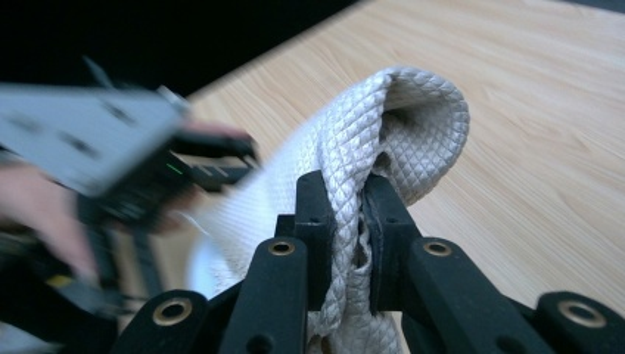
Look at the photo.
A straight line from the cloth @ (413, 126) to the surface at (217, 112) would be 398 mm long.
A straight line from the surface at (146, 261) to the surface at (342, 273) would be 140 mm long.
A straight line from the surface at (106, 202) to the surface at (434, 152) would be 168 mm long.
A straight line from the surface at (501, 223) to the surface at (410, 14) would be 362 mm long.
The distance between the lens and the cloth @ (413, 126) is 110 mm.
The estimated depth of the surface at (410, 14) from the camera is 473 mm.
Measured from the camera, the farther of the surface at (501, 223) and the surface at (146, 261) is the surface at (501, 223).
